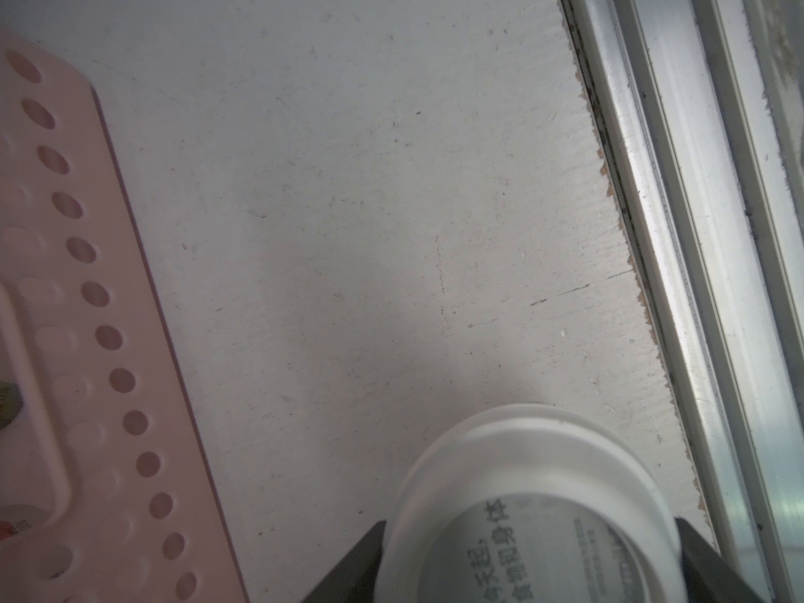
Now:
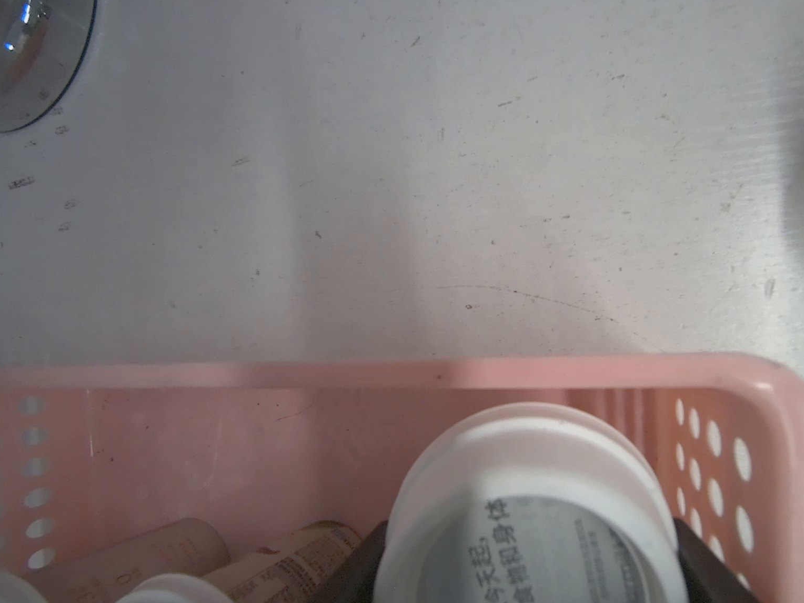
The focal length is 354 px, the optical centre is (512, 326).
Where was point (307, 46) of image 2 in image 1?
out of view
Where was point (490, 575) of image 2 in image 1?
moved
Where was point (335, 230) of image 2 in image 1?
out of view
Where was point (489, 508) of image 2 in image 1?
moved
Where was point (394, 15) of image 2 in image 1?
out of view
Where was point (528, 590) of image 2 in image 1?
moved
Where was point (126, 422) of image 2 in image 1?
out of view
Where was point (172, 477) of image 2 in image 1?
out of view
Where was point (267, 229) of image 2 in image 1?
out of view
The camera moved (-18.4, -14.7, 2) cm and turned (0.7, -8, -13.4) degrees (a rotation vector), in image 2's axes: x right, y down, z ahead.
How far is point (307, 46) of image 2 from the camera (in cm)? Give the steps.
In image 1: out of view, so can't triangulate
Depth ≈ 17.3 cm
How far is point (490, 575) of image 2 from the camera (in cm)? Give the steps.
In image 1: it moved, so can't triangulate
Depth ≈ 7.6 cm
